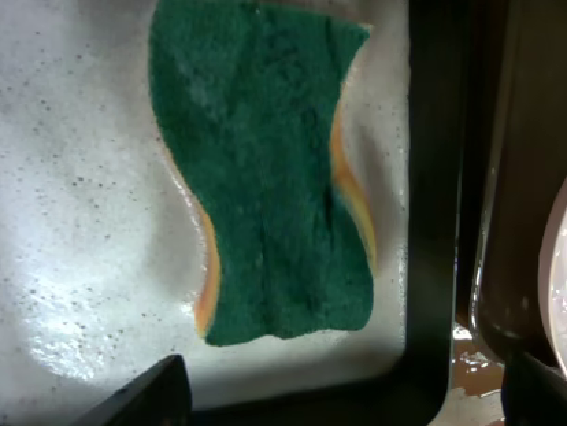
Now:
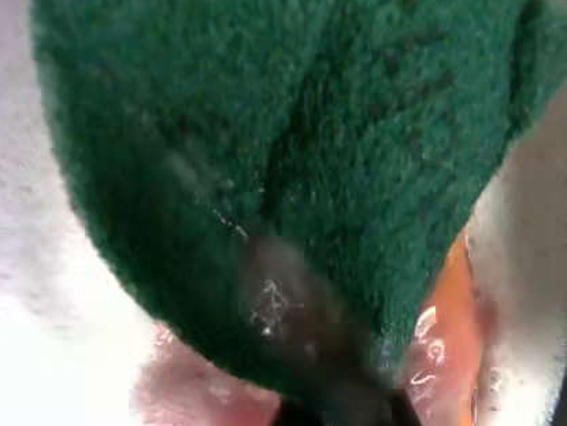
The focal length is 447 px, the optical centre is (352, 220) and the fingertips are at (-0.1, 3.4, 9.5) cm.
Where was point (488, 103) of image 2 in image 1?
[320, 61]
